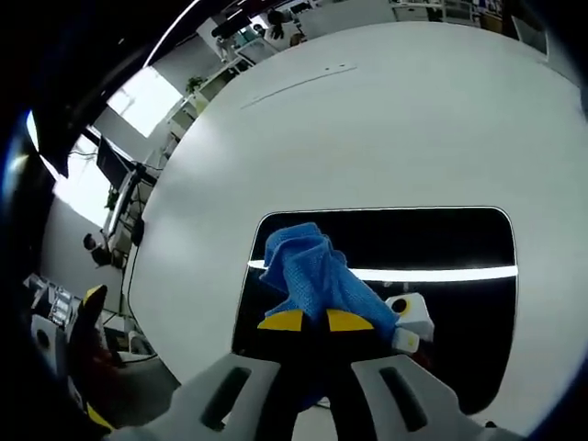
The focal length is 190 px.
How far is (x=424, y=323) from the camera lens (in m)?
0.09

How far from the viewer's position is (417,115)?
16.5cm

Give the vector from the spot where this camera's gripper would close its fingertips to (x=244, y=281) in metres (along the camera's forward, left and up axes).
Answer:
(0.047, 0.069, -0.001)

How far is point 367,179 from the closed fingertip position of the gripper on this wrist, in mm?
110

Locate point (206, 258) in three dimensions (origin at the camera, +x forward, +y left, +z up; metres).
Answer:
(0.221, 0.125, -0.045)

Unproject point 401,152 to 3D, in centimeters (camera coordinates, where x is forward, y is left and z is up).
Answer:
(15.7, -9.1, 6.6)

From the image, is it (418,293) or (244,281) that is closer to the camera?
(418,293)

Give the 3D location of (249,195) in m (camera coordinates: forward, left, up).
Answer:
(0.229, 0.067, 0.035)

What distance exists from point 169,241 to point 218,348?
0.782 feet

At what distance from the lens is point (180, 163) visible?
0.48 meters

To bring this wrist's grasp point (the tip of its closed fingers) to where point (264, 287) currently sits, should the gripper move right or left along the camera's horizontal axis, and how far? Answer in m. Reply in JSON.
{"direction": "left", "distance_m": 0.047}

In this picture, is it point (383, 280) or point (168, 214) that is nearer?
point (383, 280)

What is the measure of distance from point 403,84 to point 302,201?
0.23m

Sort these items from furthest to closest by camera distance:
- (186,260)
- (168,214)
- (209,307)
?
(168,214), (186,260), (209,307)

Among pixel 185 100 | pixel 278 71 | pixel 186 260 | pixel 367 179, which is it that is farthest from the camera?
pixel 185 100

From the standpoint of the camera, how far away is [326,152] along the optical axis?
199 mm

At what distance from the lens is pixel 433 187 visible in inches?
5.11

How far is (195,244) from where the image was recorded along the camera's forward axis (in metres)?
0.25

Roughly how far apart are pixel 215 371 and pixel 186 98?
522.2 centimetres

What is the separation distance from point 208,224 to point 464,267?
28.9 centimetres

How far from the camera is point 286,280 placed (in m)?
0.11

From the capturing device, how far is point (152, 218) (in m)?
0.43

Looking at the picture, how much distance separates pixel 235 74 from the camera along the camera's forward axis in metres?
2.80

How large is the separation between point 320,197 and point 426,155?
0.11 meters

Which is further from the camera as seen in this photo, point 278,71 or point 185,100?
point 185,100

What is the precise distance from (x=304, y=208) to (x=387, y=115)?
0.482ft

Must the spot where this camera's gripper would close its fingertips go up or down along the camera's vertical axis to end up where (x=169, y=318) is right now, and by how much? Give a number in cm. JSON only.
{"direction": "down", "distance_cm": 9.0}
